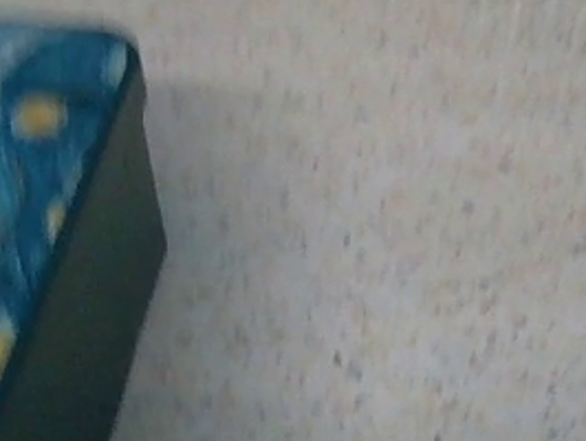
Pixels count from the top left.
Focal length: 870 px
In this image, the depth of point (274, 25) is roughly 0.377 m.
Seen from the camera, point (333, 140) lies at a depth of 0.325 m.
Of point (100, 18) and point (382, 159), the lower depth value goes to point (382, 159).
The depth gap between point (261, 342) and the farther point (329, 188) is 0.046 m.
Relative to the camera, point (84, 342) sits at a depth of 0.210 m.
